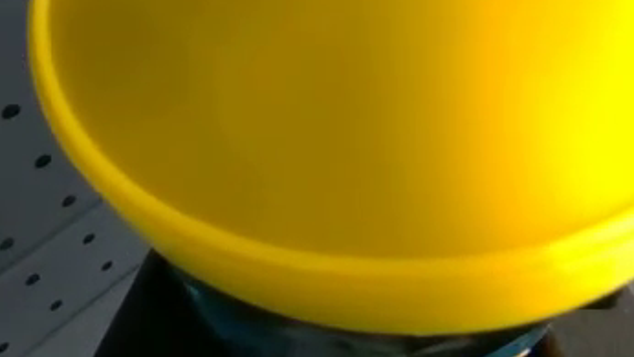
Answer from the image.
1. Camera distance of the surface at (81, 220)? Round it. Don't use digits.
Ten inches
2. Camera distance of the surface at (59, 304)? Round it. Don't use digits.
Ten inches
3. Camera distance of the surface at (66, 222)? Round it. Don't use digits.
Ten inches
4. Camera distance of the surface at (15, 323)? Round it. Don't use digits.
Ten inches
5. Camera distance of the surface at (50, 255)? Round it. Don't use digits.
Ten inches
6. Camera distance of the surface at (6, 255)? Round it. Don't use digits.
Nine inches
